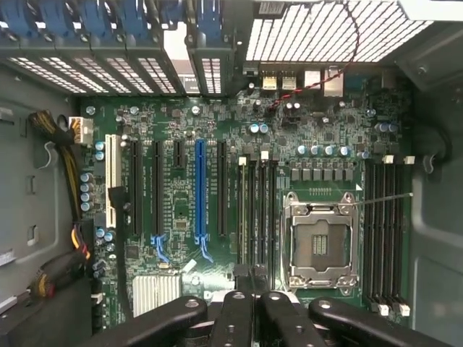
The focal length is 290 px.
If the image is split into two equal columns numbered 0 and 1 from the left, which holds the CPU socket, column 1 or column 0? -> column 1
Which side, left or right, should the arm veer to avoid clipping the CPU socket? -> left
